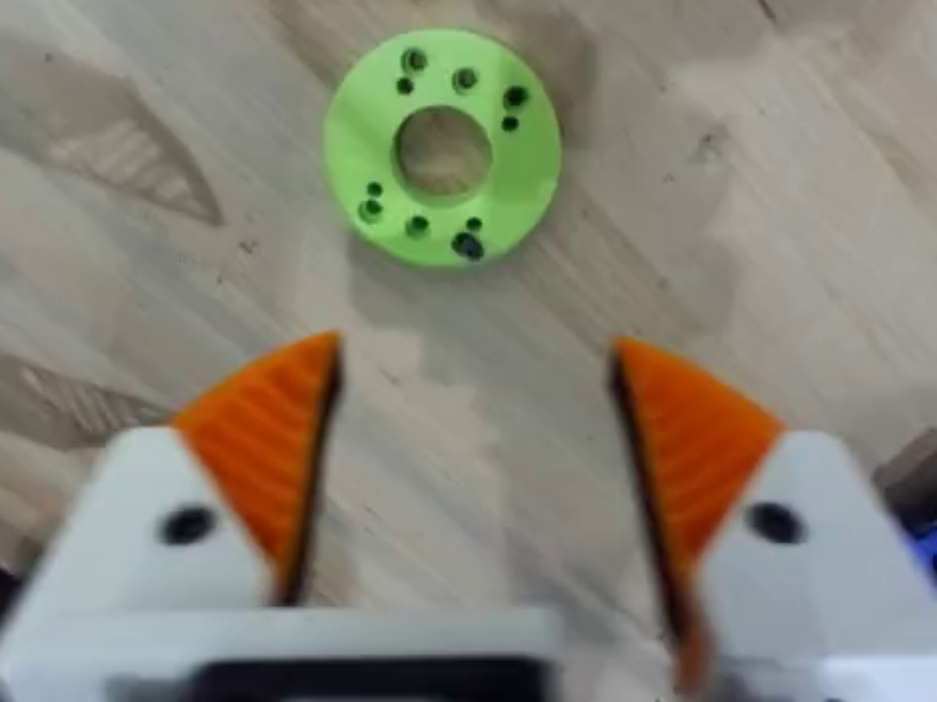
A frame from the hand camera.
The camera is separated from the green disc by 25.6 cm.
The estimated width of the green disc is 8.7 cm.
